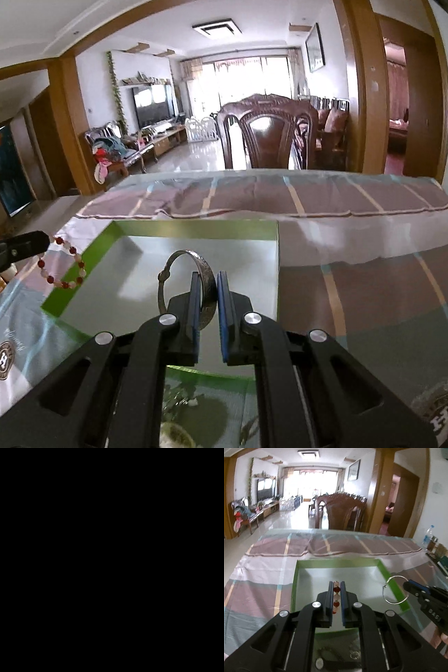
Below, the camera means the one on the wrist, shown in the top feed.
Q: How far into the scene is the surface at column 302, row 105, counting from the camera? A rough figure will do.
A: around 30 in
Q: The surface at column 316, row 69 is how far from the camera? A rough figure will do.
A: around 117 in
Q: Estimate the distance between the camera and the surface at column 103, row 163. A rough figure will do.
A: around 103 in
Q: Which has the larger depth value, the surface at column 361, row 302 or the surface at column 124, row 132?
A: the surface at column 124, row 132
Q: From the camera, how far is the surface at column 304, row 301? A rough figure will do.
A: around 10 in
